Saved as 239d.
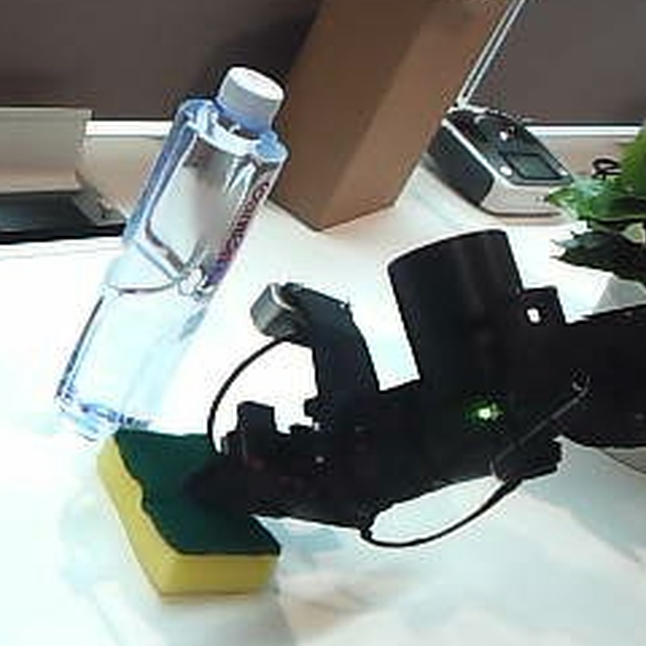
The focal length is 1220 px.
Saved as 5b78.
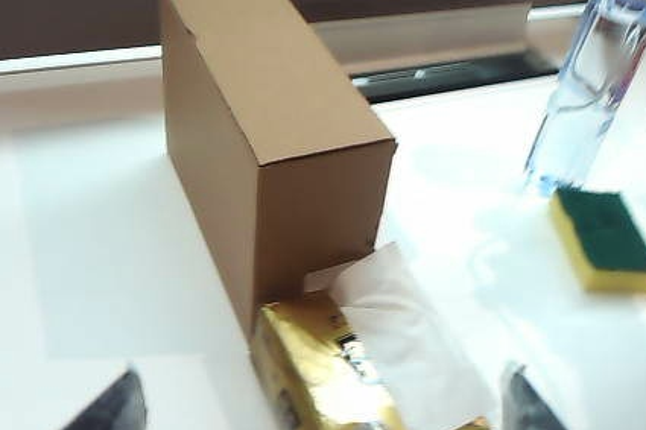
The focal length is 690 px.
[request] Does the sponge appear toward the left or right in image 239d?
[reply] left
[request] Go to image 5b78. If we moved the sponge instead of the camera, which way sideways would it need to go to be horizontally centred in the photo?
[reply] left
